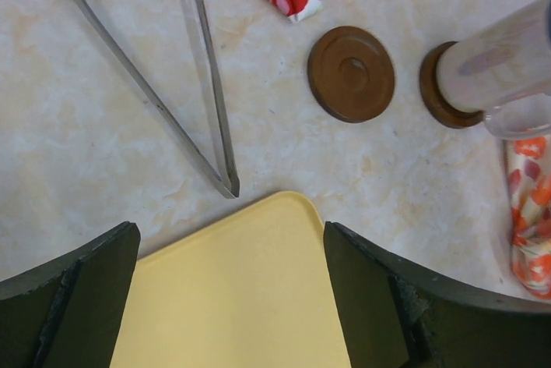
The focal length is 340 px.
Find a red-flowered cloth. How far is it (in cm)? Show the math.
Location: (530, 153)
Edge pixels: (530, 139), (530, 291)
Size in pixels = 291 - 139 = 152 px
True size ≈ 18.8 cm
Depth = focal length * true size / size in pixels = 340 * 18.8 / 152 = 42.1 cm
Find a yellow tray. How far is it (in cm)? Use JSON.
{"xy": [229, 313], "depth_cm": 32.3}
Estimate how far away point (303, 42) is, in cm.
37.3
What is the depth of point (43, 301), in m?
0.073
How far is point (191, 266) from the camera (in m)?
0.316
